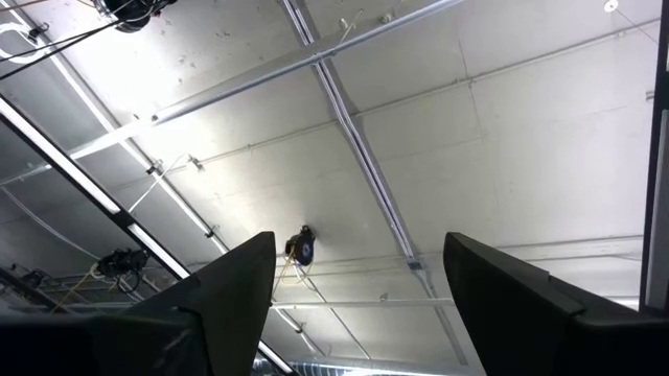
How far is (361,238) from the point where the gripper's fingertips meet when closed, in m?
2.712

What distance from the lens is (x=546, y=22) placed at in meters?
1.565

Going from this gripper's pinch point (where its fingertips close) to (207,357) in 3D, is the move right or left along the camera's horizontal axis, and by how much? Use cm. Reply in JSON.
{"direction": "left", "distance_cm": 3.3}

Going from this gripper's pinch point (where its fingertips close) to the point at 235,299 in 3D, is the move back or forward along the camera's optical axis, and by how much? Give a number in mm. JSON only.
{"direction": "back", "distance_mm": 38}

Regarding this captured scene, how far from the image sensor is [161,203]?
10.298ft

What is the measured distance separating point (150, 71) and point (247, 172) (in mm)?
946

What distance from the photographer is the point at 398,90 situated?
1.938 m

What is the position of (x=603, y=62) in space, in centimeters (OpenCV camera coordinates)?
(127.4, -61.6, 159.7)

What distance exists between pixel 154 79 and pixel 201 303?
2.599 m

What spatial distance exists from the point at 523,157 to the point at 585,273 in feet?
3.512

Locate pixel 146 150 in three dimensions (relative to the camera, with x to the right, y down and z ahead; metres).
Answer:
(-1.590, -0.338, 2.818)

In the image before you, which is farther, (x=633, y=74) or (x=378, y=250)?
(x=378, y=250)

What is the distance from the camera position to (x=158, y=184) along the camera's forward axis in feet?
9.837

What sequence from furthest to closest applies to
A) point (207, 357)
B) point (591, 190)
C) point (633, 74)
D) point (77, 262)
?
1. point (77, 262)
2. point (591, 190)
3. point (633, 74)
4. point (207, 357)

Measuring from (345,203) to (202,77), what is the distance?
130.7cm

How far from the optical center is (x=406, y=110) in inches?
78.82

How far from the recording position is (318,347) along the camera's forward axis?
418.6 cm

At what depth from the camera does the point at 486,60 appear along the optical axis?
172.3 centimetres

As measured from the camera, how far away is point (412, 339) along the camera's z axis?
353.9 cm

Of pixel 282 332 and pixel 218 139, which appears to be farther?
pixel 282 332

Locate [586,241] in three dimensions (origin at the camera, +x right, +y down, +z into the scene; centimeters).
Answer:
(164.8, 33.4, 220.5)

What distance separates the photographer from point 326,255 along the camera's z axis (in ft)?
9.963

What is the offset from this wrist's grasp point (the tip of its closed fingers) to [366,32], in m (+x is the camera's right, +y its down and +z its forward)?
(0.134, -0.788, 1.527)

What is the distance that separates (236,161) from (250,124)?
37.9 cm

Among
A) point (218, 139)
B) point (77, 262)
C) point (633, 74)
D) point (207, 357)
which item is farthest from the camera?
point (77, 262)

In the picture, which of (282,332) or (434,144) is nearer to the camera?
(434,144)

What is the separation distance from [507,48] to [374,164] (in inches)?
39.80
